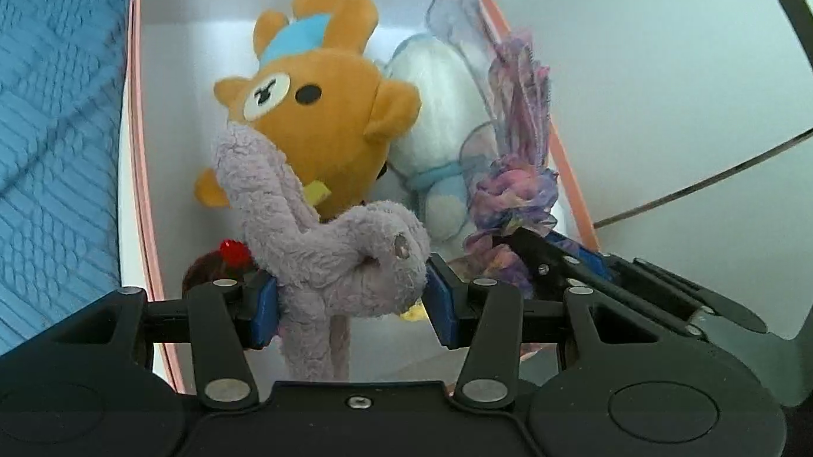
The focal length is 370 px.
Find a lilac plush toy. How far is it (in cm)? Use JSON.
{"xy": [359, 264], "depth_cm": 11.7}
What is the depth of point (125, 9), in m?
0.268
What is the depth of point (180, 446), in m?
0.041
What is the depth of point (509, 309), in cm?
8.2
